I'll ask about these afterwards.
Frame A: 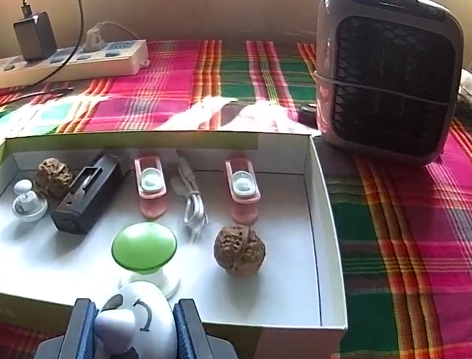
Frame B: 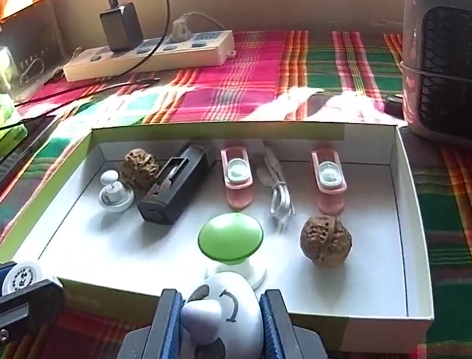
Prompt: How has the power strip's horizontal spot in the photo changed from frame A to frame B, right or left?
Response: right

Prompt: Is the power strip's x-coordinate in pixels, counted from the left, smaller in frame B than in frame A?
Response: no

